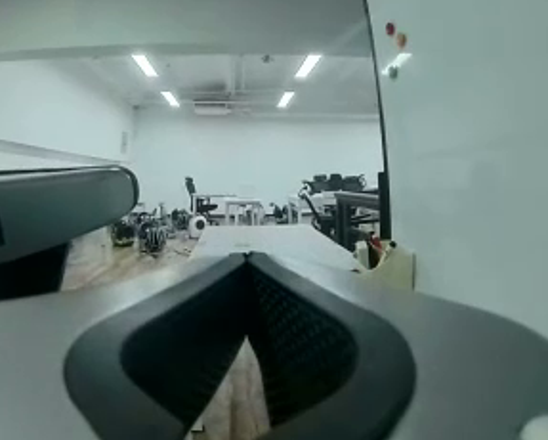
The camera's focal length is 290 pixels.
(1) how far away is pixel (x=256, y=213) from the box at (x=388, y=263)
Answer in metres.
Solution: They're about 4.99 meters apart.
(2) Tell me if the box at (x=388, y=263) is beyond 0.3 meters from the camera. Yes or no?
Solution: Yes
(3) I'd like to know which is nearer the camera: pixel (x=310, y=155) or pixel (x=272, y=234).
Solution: Pixel (x=272, y=234) is closer.
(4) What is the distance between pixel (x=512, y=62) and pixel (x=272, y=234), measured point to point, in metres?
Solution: Roughly 1.77 meters.
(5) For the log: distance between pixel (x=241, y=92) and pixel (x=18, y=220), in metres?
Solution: ~5.52 meters
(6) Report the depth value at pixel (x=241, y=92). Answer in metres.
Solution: 5.05 meters from the camera.
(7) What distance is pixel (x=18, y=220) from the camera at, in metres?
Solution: About 0.09 meters from the camera.
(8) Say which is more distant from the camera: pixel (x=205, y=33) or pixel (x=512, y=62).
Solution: Pixel (x=205, y=33), it's more distant.
